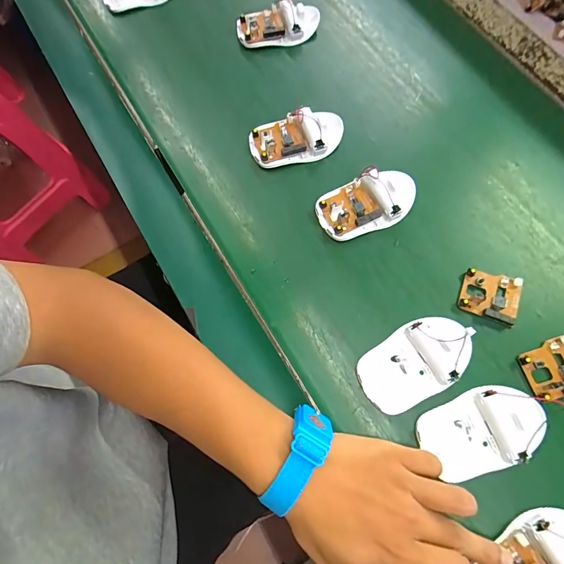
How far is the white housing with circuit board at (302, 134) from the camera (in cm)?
38.2
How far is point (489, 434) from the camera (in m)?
0.275
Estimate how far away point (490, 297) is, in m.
0.325
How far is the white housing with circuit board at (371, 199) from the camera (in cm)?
35.7
